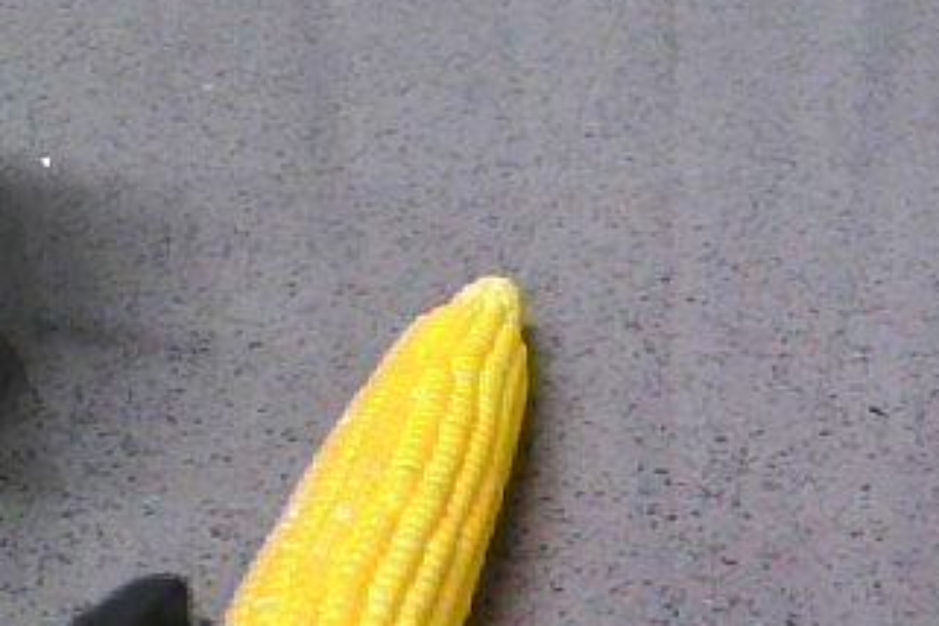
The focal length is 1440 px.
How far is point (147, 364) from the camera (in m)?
0.46
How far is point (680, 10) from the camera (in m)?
0.67
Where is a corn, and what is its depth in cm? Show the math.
Pixel: (349, 601)
Endpoints: (286, 511), (474, 576)
Size in pixels = √((474 - 286)² + (576 - 511)²) = 199 px
Real size ≈ 4.7 cm
Depth = focal length · real size / size in pixels = 1440 · 4.7 / 199 = 34.0 cm
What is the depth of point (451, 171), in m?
0.55
